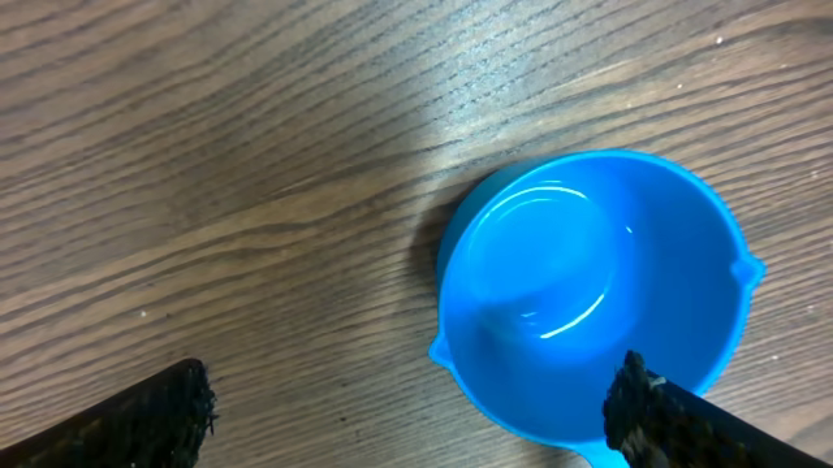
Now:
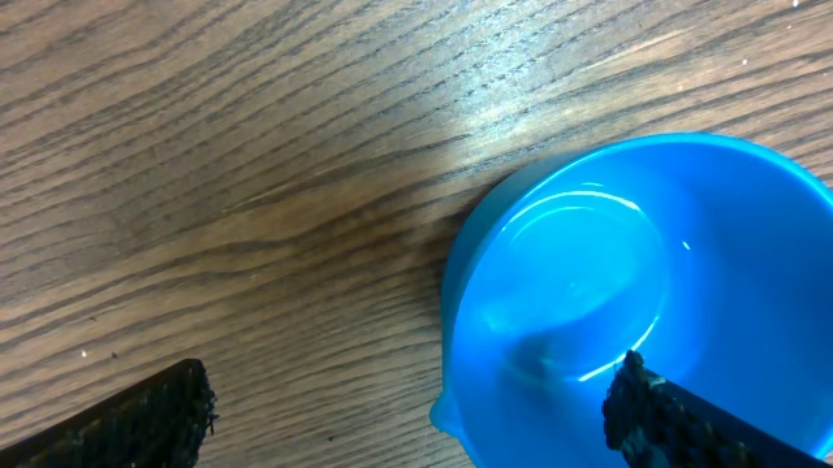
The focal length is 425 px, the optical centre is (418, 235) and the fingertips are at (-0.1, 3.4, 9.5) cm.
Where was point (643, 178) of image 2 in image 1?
[597, 179]
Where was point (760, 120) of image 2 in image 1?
[692, 132]
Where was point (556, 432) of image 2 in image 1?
[522, 374]
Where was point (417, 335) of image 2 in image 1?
[416, 301]
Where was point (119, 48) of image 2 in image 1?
[178, 65]
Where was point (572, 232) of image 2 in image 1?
[541, 219]
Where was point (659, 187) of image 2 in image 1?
[609, 187]
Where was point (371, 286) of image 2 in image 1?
[380, 260]
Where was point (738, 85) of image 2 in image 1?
[675, 104]
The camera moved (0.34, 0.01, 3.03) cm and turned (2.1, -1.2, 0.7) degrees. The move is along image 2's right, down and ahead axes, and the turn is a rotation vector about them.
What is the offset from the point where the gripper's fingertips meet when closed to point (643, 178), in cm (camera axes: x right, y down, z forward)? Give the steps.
In image 1: (597, 179)
Lens distortion: small
Without the rotation = (597, 179) rotated by (-2.1, 1.2, -0.7) degrees = (606, 192)
Disparity in x = 606 - 643 = -37 px
Pixels from centre = 606 - 418 = 188 px
Depth = (focal length * move right - pixels from centre * move ahead) / disparity = (425 * 0.34 - 188 * 3.03) / (-37) = (144.5 - 569.64) / (-37) = -425.14 / (-37) = 11.5 cm
Right of the camera = (x - centre x) * depth / focal length = (643 - 418) * 11.5 / 425 = 6.1 cm
Down from the camera = (y - centre y) * depth / focal length = (178 - 235) * 11.5 / 425 = -1.5 cm
From the fingertips = (right, down, depth) - fingertips = (6.1, -1.5, 11.5) - (-0.1, 3.4, 9.5) = (6.2, -4.9, 2.0) cm
Between the fingers? no
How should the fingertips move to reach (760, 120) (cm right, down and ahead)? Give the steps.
In image 1: (692, 132)
Lens distortion: small
Without the rotation = (692, 132) rotated by (-2.1, 1.2, -0.7) degrees = (701, 144)
Disparity in x = 701 - 760 = -59 px
Pixels from centre = 701 - 418 = 283 px
Depth = (focal length * move right - pixels from centre * move ahead) / disparity = (425 * 0.34 - 283 * 3.03) / (-59) = (144.5 - 857.49) / (-59) = -712.99 / (-59) = 12.1 cm
Right of the camera ≈ 9.9 cm
Down from the camera ≈ -3.3 cm
From the fingertips = (right, down, depth) - fingertips = (9.9, -3.3, 12.1) - (-0.1, 3.4, 9.5) = (10.0, -6.7, 2.6) cm
Between the fingers? no
